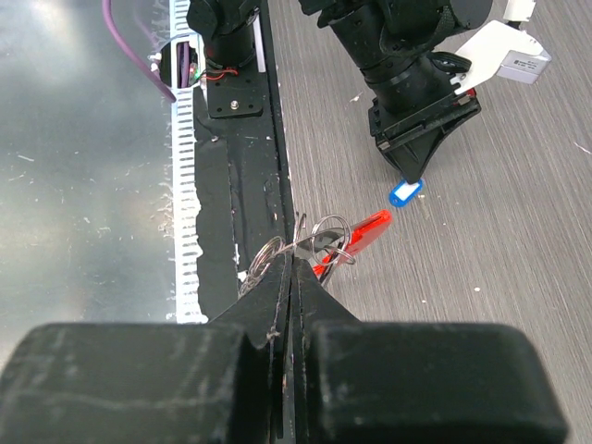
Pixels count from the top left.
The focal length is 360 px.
nearest to cam (the spot at pixel (511, 350)|the spot at pixel (532, 22)) ... spot at pixel (511, 350)
depth to the spot at pixel (400, 319) (mm) ... 384
the spot at pixel (25, 202) distance from lens (mm) ... 423
camera depth of the spot at pixel (207, 272) (mm) ... 398
